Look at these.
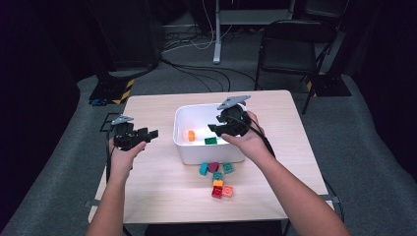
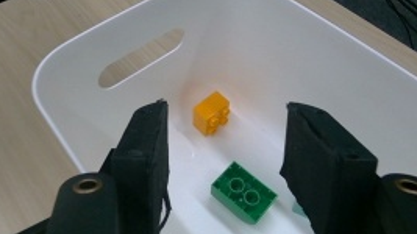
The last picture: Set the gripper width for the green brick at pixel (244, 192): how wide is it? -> 4.6 centimeters
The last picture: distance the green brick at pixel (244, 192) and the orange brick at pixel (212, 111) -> 8.0 centimeters
